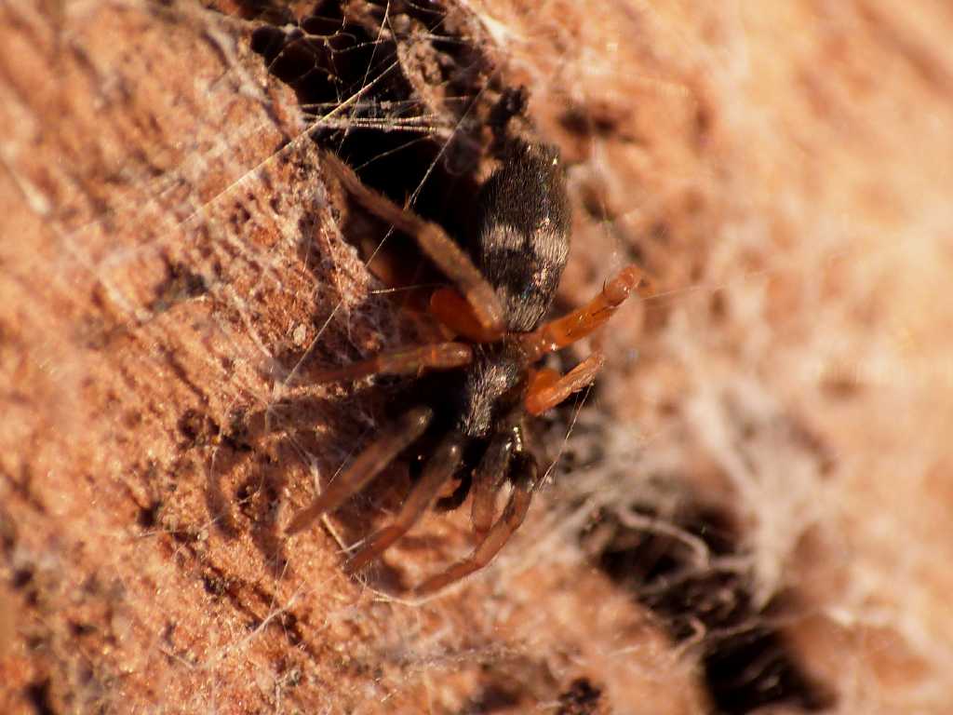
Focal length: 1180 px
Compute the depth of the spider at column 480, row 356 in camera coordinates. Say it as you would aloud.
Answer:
one inch
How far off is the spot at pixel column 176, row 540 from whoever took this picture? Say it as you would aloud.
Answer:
one inch
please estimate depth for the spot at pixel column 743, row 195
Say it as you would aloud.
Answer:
one inch
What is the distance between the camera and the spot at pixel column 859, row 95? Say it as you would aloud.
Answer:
one inch
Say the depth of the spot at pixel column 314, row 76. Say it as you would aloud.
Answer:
one inch
